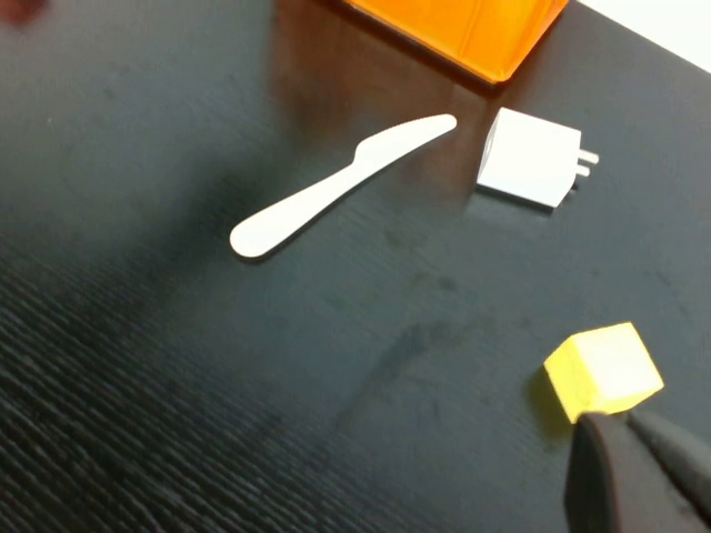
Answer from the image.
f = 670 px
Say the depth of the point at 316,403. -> Somewhere near 0.329 m.
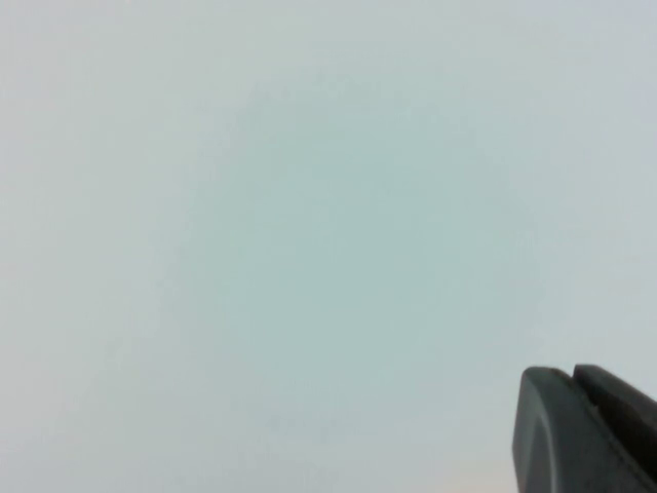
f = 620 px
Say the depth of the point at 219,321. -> Somewhere near 0.370 m.
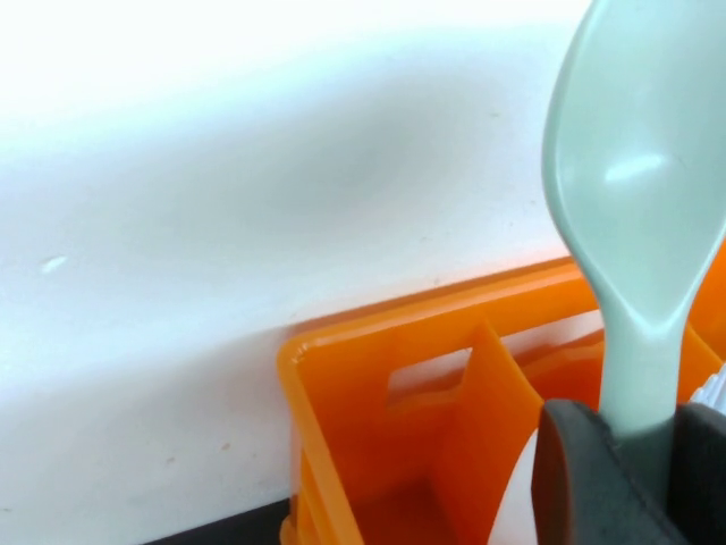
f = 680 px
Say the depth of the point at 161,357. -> Somewhere near 0.237 m.
